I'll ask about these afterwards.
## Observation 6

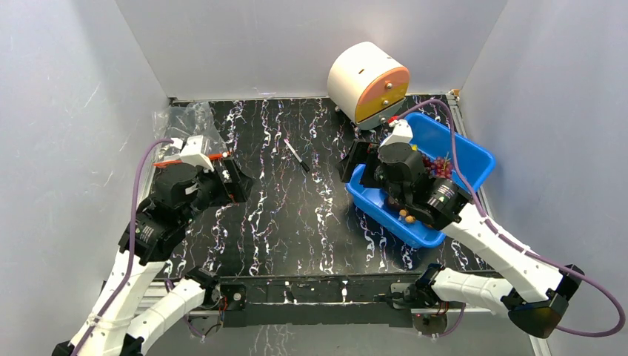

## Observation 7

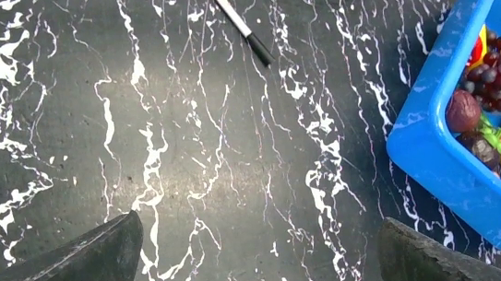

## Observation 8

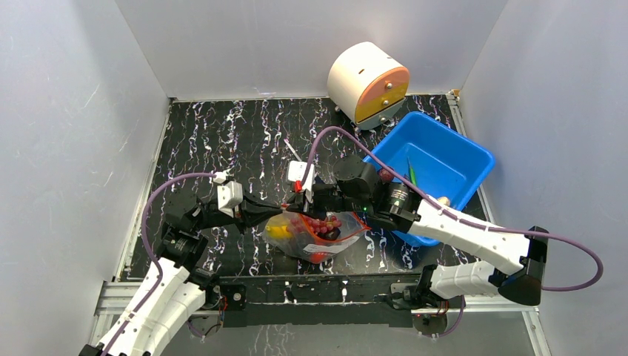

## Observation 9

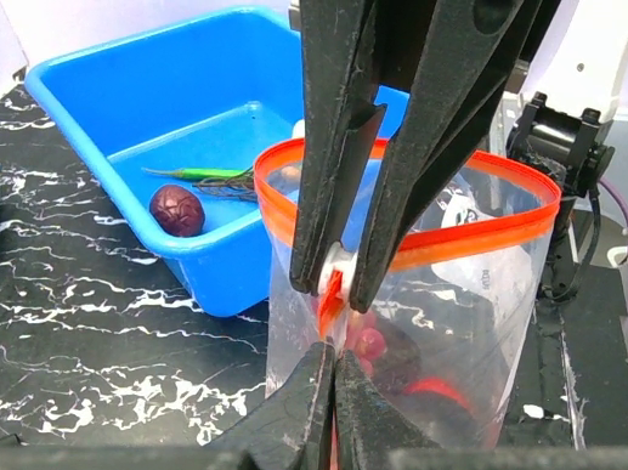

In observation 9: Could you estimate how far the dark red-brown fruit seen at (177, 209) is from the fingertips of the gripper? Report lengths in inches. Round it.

17 inches

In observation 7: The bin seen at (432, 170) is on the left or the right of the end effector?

Right

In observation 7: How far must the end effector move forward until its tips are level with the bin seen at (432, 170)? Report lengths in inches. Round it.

9 inches

